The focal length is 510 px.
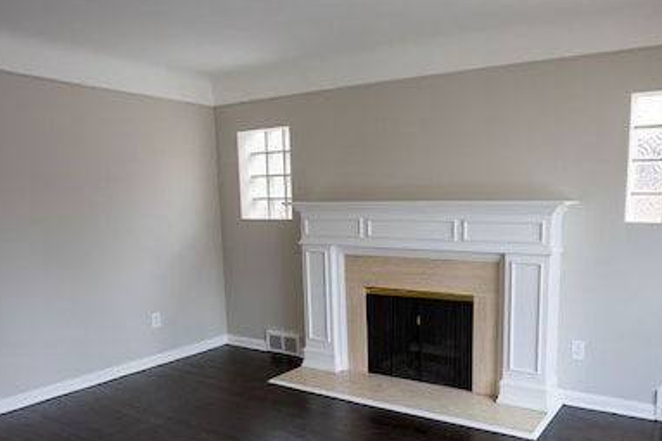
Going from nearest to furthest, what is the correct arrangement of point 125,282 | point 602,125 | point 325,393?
point 602,125 → point 325,393 → point 125,282

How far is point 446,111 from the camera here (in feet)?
12.4

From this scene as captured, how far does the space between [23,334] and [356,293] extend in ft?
7.86

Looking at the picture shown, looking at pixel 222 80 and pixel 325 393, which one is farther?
pixel 222 80

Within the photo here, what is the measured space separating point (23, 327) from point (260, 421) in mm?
1878

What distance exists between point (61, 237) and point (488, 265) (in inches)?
125

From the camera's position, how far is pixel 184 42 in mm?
4048

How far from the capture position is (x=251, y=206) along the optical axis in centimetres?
522

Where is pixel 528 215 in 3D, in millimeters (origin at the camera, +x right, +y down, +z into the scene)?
(1282, -34, 3166)

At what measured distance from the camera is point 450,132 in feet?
12.3

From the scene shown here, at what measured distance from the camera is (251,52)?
429 cm

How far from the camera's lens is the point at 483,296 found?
137 inches

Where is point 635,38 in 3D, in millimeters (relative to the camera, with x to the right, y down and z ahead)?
(1846, -1100, 2967)

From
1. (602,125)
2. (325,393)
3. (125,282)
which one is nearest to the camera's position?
(602,125)

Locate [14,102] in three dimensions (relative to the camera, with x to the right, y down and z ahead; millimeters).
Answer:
(-2099, -763, 4013)

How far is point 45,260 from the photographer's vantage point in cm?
414

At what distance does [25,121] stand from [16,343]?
155 cm

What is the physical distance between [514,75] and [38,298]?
3.75 meters

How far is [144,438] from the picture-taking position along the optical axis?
3.26m

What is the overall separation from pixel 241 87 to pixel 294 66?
2.16ft

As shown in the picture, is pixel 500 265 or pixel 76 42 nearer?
pixel 500 265

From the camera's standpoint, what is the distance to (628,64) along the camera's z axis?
300 cm

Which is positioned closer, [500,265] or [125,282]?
[500,265]
